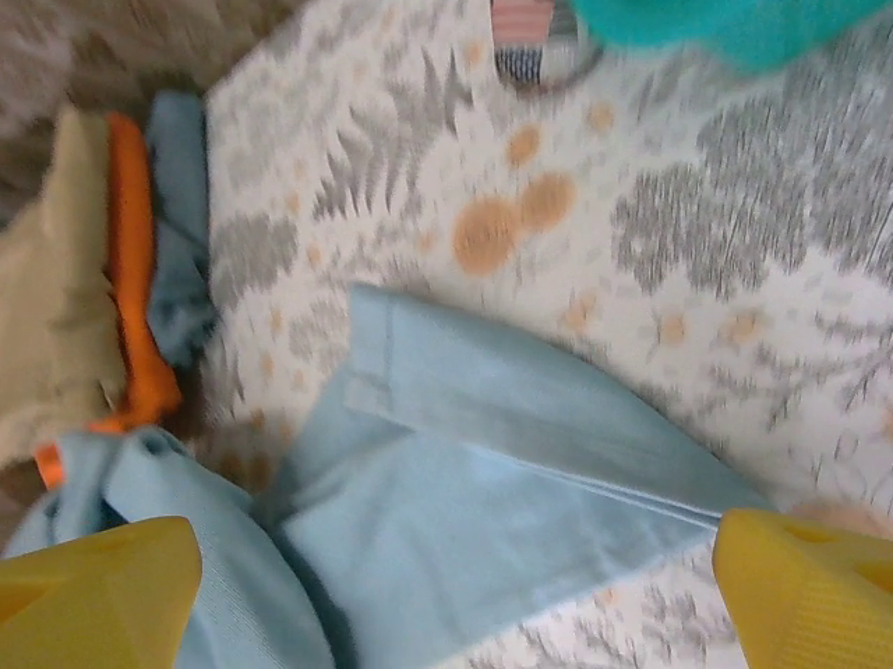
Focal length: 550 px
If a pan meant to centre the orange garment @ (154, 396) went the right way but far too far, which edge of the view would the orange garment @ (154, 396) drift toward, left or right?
right
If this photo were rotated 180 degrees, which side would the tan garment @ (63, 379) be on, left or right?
right
